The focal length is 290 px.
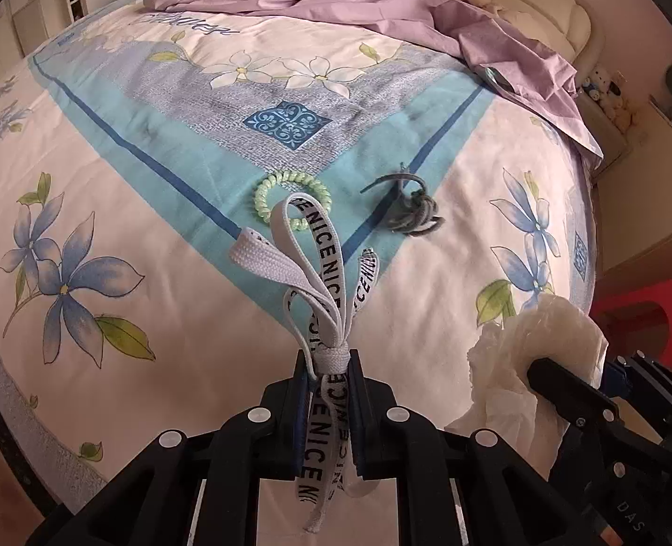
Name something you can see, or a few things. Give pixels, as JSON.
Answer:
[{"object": "red stool", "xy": [638, 310]}, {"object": "white ribbon", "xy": [318, 263]}]

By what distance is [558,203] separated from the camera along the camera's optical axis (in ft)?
1.090

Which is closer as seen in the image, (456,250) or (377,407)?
(377,407)

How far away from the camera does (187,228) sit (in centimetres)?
20.0

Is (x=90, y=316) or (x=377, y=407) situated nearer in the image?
(x=377, y=407)

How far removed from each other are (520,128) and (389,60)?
249 mm

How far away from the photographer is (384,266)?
0.218 m

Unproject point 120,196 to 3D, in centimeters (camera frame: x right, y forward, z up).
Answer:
(-19.0, 19.9, 7.1)

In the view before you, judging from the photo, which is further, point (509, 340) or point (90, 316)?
point (90, 316)

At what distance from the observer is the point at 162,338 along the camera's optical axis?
0.559ft

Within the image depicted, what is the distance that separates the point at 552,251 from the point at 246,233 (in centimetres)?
35.2

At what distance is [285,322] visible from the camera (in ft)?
0.619

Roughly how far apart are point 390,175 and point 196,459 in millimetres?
262

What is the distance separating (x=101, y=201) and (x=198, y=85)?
8.03 inches

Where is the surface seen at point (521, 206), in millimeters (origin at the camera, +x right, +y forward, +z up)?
(215, 281, 79)

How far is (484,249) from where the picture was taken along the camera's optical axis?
238 millimetres

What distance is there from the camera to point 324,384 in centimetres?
10.2

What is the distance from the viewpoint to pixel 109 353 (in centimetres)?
15.6
